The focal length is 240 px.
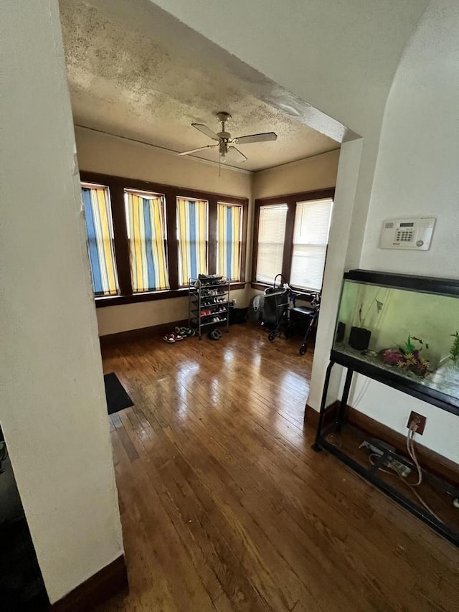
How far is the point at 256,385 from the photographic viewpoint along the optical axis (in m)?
2.64

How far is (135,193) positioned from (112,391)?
2.58 m

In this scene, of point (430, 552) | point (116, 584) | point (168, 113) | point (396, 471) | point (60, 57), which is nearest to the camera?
point (60, 57)

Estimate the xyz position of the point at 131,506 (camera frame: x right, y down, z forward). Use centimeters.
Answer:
(-57, 116, 141)

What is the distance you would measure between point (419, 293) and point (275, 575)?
162 cm

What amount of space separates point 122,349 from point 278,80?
10.9 feet

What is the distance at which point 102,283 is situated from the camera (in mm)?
3365

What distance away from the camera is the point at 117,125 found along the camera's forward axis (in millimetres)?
2750

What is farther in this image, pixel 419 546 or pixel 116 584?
pixel 419 546

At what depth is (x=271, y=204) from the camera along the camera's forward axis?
4250 mm

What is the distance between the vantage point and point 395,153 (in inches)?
60.2

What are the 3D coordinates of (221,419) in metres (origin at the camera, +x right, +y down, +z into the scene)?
(-0.07, 0.98, 2.11)

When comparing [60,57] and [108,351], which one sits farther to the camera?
[108,351]

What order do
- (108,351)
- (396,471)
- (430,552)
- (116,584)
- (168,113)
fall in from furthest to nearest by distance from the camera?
(108,351) > (168,113) > (396,471) > (430,552) > (116,584)

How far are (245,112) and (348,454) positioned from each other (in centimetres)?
313

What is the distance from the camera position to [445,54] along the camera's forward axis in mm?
1294

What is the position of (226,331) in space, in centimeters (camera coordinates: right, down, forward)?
(-4, 43, 418)

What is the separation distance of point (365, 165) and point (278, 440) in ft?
6.71

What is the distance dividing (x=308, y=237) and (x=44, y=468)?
12.8 feet

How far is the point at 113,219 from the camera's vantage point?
3.24 m

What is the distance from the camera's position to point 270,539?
1.27 metres

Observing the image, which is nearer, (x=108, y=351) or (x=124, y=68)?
(x=124, y=68)

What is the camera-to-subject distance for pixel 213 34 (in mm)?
804
